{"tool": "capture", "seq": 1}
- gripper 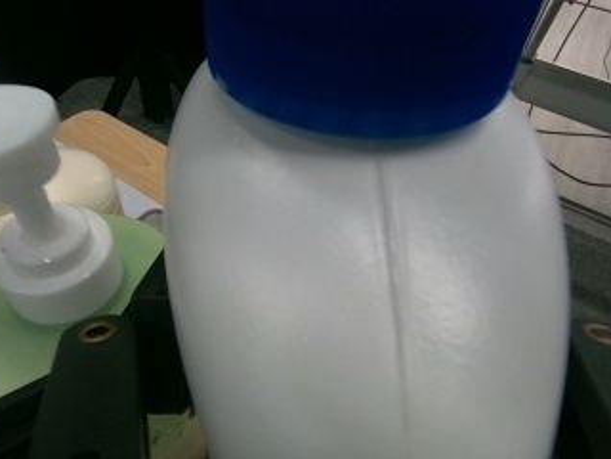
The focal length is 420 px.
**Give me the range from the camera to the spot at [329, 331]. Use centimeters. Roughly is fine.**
Roughly 6 cm.

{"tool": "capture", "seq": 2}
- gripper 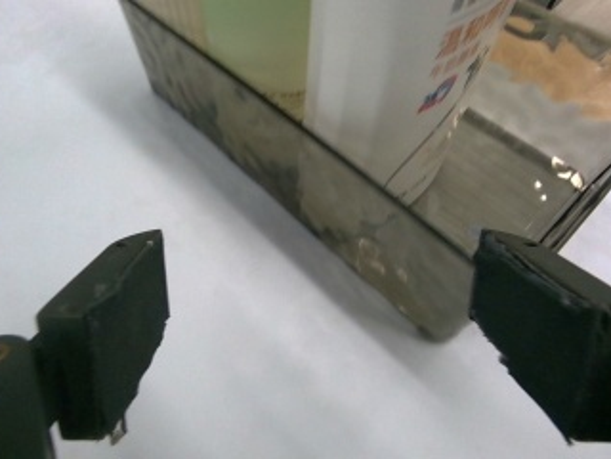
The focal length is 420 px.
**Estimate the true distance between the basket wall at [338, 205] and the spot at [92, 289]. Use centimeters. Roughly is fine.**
Roughly 13 cm.

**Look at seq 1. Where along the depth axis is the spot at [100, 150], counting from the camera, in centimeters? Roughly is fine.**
Roughly 49 cm.

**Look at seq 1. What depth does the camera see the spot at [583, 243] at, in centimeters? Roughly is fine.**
Roughly 140 cm.

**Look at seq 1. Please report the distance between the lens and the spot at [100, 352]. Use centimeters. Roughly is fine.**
Roughly 7 cm.

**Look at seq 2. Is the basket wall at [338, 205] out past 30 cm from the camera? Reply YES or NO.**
NO.

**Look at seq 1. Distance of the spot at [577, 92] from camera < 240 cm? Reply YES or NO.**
YES.

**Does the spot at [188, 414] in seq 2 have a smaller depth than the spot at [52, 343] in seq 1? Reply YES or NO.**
NO.

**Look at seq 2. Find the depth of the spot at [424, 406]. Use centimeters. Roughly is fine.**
Roughly 19 cm.

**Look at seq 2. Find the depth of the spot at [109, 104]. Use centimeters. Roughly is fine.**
Roughly 28 cm.

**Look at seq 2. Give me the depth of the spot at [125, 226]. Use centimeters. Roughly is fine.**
Roughly 23 cm.

